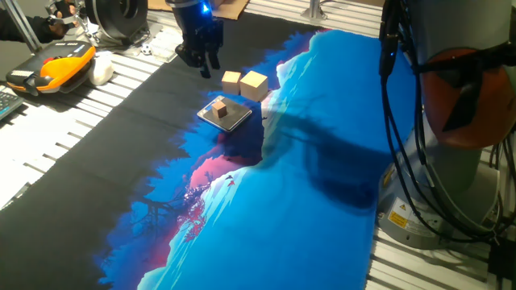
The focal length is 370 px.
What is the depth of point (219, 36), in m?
0.817
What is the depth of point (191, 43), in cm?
75.5
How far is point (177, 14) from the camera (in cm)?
72.1
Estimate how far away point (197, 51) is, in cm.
78.6
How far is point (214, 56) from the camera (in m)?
0.830
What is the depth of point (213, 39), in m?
0.795
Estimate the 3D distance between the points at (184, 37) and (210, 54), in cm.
9.2
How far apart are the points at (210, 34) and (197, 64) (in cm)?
6.9
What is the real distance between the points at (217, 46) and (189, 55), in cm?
9.6
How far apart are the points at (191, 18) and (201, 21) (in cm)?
2.0
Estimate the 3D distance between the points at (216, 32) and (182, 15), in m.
0.115
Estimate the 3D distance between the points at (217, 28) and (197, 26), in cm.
9.0
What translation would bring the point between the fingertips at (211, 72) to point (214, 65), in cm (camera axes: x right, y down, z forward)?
0.7, -1.6, 0.4
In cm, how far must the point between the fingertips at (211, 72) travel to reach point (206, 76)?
2.4
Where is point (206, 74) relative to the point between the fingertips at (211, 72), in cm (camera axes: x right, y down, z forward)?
-0.8, 1.0, -2.3
